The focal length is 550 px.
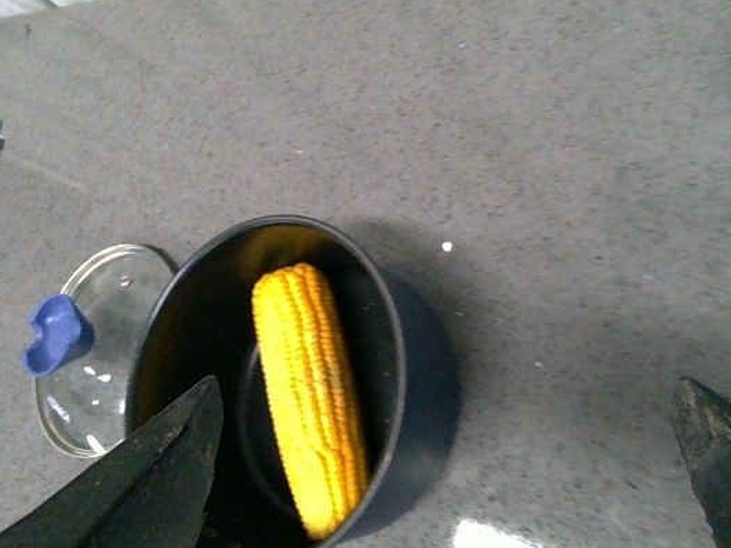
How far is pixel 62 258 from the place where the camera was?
53.2cm

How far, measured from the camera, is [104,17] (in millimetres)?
629

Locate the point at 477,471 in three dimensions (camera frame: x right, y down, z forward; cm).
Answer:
(5.9, 10.3, 28.6)

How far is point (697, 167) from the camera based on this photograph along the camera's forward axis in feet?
0.895

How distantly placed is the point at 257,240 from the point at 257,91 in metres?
0.201

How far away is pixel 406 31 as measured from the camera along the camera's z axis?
1.306 ft

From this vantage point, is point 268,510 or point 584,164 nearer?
point 584,164

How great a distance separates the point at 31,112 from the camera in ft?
2.142

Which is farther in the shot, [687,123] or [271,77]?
[271,77]

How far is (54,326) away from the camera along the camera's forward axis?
0.433 m

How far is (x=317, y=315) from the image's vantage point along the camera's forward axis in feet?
1.045

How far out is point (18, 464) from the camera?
0.475 metres

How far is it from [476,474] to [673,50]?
25.6cm

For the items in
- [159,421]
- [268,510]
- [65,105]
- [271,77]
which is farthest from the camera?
[65,105]

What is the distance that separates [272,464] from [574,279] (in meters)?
0.211

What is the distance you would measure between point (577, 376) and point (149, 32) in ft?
1.765

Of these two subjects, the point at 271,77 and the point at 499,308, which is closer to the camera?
the point at 499,308

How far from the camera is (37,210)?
0.583 meters

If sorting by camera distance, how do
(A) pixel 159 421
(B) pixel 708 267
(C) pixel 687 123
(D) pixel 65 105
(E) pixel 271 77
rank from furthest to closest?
(D) pixel 65 105, (E) pixel 271 77, (C) pixel 687 123, (B) pixel 708 267, (A) pixel 159 421

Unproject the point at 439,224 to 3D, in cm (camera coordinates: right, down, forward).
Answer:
(4.6, -3.1, 33.9)

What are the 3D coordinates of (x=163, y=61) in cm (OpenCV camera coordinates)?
(-19.8, -20.9, 54.4)

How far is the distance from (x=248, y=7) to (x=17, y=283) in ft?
1.161

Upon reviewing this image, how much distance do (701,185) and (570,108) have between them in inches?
3.43
